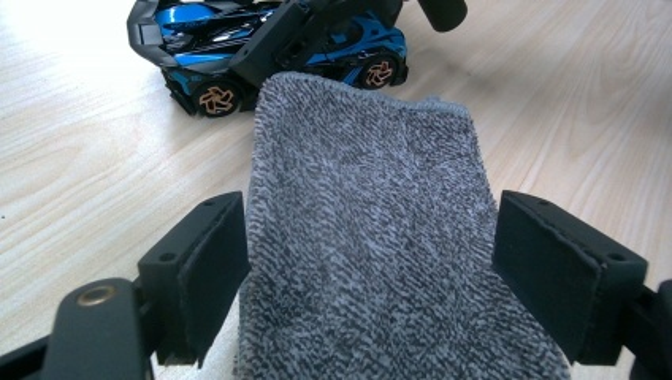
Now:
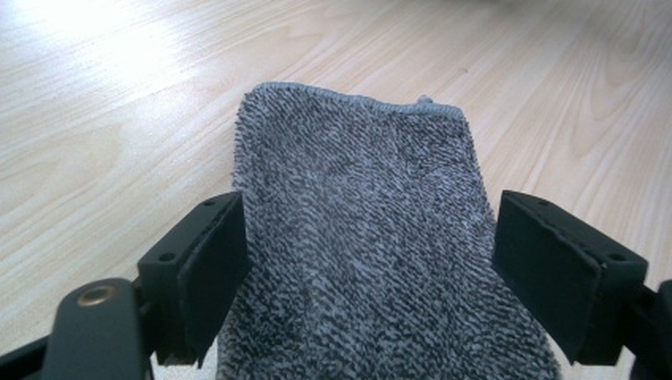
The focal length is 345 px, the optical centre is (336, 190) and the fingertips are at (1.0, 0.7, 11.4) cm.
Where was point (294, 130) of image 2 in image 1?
[310, 121]
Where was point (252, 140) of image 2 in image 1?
[273, 128]
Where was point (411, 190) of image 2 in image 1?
[419, 180]
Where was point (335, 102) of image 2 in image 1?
[349, 96]
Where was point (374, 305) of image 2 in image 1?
[387, 280]
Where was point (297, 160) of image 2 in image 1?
[313, 149]
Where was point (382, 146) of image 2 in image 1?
[393, 139]
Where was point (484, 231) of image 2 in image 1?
[487, 219]
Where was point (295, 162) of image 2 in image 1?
[311, 150]
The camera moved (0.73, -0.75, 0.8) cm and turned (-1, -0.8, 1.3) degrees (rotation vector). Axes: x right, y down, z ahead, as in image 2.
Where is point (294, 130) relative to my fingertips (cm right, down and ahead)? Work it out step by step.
Match in image 1: (310, 121)
Lens distortion: small
Corrected for the turn = (310, 121) rotated by (1, 0.8, -1.3) degrees = (313, 115)
Parallax in x = 313 - 294 = 19 px
Pixels from centre = 313 - 336 = -23 px
Depth = (focal length * move right - pixels from centre * move ahead) / parallax = (345 * 0.73 - (-23) * 0.8) / 19 = (251.85 - (-18.4)) / 19 = 270.25 / 19 = 14.2 cm
Right of the camera = (x - centre x) * depth / focal length = (294 - 336) * 14.2 / 345 = -1.7 cm
Down from the camera = (y - centre y) * depth / focal length = (130 - 190) * 14.2 / 345 = -2.5 cm
Offset = (right, down, depth) - fingertips = (-1.7, -2.5, 14.2) - (1.0, 0.7, 11.4) = (-2.7, -3.2, 2.8) cm
Between the fingers? no
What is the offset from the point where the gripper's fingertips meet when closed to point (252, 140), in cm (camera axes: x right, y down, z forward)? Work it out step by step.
Match in image 1: (273, 128)
Lens distortion: small
Corrected for the turn = (273, 128) rotated by (1, 0.8, -1.3) degrees = (276, 123)
Parallax in x = 276 - 252 = 24 px
Pixels from centre = 276 - 336 = -60 px
Depth = (focal length * move right - pixels from centre * move ahead) / parallax = (345 * 0.73 - (-60) * 0.8) / 24 = (251.85 - (-48)) / 24 = 299.85 / 24 = 12.5 cm
Right of the camera = (x - centre x) * depth / focal length = (252 - 336) * 12.5 / 345 = -3.0 cm
Down from the camera = (y - centre y) * depth / focal length = (140 - 190) * 12.5 / 345 = -1.8 cm
Offset = (right, down, depth) - fingertips = (-3.0, -1.8, 12.5) - (1.0, 0.7, 11.4) = (-4.0, -2.5, 1.1) cm
Between the fingers? no
